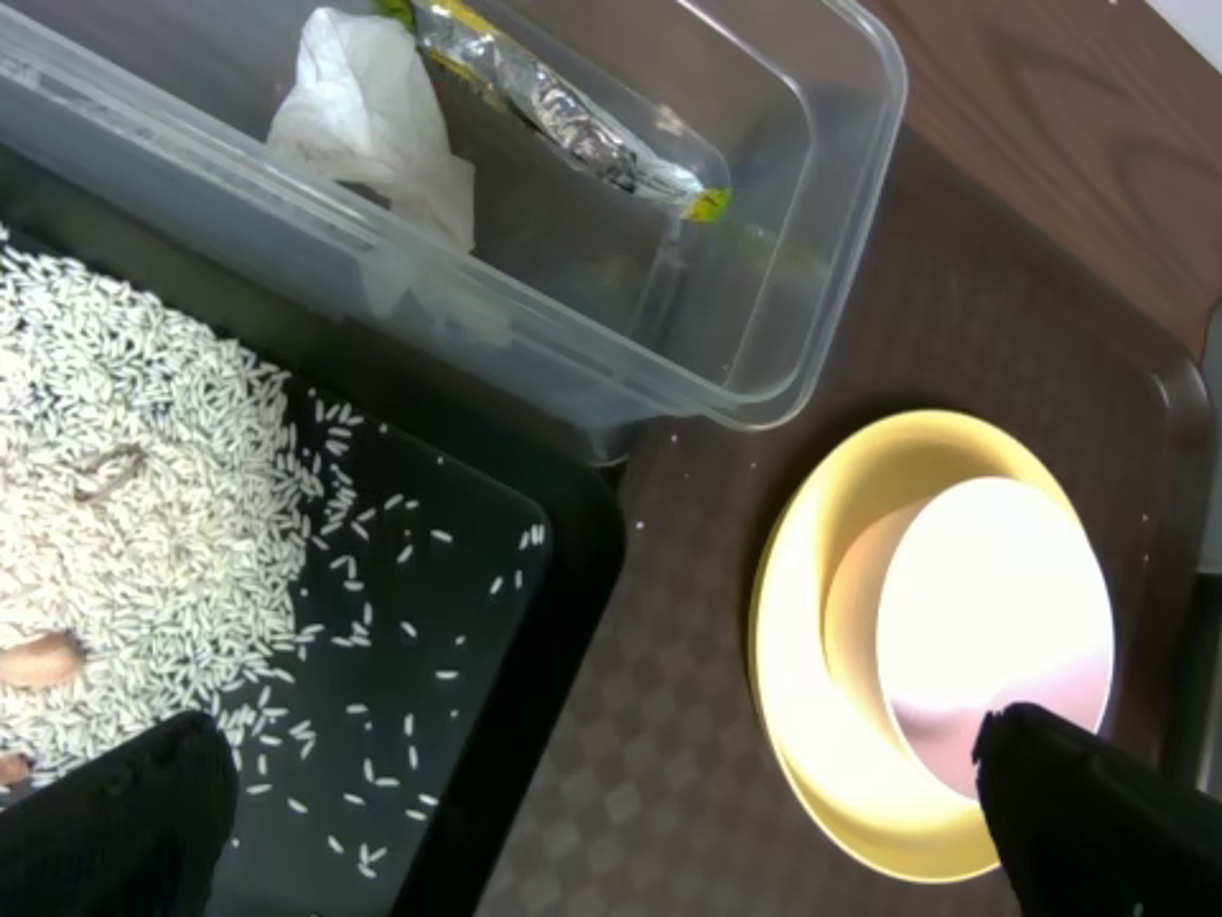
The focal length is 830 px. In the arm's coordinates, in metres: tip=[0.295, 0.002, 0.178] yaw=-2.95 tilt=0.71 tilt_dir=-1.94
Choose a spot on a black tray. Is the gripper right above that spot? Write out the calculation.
Black tray: at (500, 485)
Spot straight below the gripper: (356, 635)
Error right in the picture: about 0.046 m
Error up in the picture: about 0.050 m
Picture right, in the arm's axes = (cos(yaw), sin(yaw)) = (cos(-2.95), sin(-2.95)) = (-0.982, -0.190)
Picture up, in the arm's axes = (-sin(yaw), cos(yaw)) = (0.190, -0.982)
Move = error right * picture right + error up * picture up = 0.046 * (-0.982, -0.190) + 0.050 * (0.190, -0.982) = (-0.036, -0.058) m
Target = tip + move = (0.295, 0.002) + (-0.036, -0.058) = (0.259, -0.056) m
Distance to move = sqrt((-0.036)^2 + (-0.058)^2) = 0.068 m
Lined up (within 0.02 m)? 0.068 >= 0.02, so no
